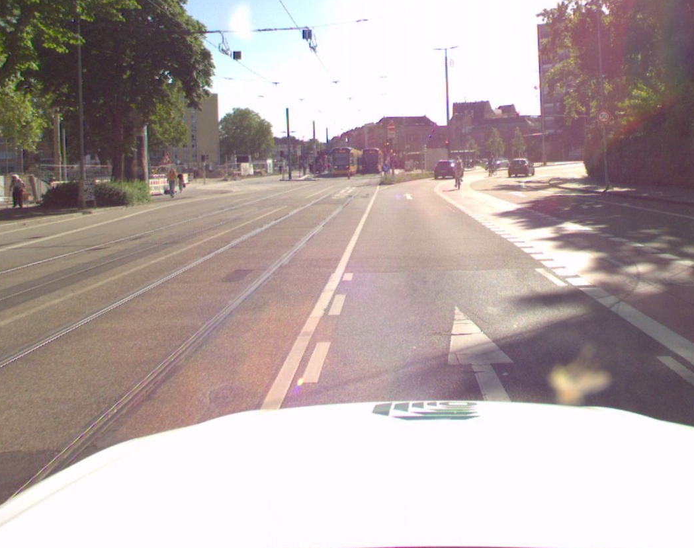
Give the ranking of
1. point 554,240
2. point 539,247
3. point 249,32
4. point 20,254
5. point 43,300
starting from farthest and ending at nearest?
point 249,32 → point 20,254 → point 554,240 → point 539,247 → point 43,300

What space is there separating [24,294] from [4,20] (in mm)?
15805

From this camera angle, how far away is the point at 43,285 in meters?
9.65

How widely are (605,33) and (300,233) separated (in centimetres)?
2527

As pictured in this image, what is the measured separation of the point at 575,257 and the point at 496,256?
1.22 meters

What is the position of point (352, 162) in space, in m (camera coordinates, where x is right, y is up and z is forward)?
(0.84, 12.82, 73.52)

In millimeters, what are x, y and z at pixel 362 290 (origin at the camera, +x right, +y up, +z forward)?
(236, -168, 7966)

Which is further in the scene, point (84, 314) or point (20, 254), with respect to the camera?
point (20, 254)

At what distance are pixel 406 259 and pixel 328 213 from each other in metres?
10.3

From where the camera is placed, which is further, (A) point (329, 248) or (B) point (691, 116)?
(B) point (691, 116)

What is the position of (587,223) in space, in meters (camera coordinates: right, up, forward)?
(5.69, 1.15, 14.58)

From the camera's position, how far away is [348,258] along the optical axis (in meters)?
10.7

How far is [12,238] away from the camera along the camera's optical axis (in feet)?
57.6

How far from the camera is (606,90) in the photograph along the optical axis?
4813 cm

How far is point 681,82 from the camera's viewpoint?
28.5 meters

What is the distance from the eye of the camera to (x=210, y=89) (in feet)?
112

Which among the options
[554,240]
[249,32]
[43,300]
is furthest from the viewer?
[249,32]

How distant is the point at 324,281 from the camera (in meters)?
8.66

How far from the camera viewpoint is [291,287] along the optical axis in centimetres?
838

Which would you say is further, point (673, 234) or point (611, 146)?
point (611, 146)

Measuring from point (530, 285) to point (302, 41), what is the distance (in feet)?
48.0

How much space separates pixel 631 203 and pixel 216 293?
1715cm

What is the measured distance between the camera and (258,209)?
81.3ft
